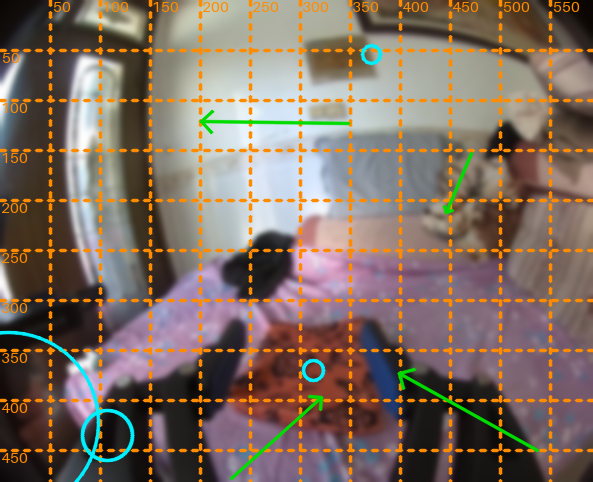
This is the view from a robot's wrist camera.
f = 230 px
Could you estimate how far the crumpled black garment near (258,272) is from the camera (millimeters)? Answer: roughly 812 mm
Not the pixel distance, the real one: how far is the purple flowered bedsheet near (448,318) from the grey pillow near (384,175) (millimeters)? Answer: roughly 622 mm
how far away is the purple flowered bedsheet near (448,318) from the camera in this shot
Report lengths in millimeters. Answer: roughly 472 mm
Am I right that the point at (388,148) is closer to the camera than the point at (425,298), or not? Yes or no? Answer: no
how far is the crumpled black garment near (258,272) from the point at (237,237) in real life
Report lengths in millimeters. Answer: roughly 497 mm
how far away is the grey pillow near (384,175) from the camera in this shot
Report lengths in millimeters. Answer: roughly 885 mm
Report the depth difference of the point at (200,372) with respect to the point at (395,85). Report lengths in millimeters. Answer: roughly -799 mm
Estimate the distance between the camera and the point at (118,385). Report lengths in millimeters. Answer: roughly 53 mm
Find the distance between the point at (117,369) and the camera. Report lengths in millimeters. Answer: roughly 387 mm
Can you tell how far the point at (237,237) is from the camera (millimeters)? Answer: roughly 1251 mm
